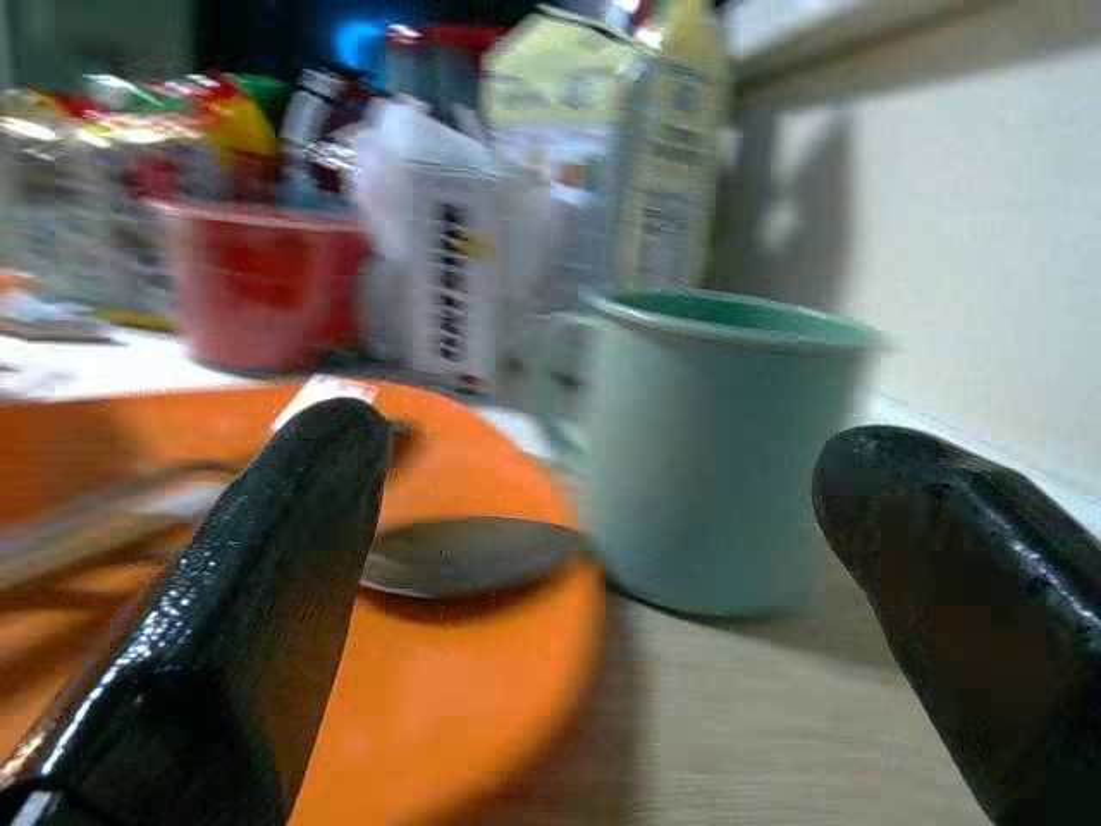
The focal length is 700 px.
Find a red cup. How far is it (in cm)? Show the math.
Position in the image: (265, 276)
Endpoints: (175, 284), (354, 293)
Size in pixels = √((354 − 175)² + (293 − 284)²) = 179 px
Actual size ≈ 9.6 cm
Depth = focal length × actual size / size in pixels = 700 × 9.6 / 179 = 37.5 cm
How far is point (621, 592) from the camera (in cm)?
19.9
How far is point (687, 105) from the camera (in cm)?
37.9
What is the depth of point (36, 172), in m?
0.441
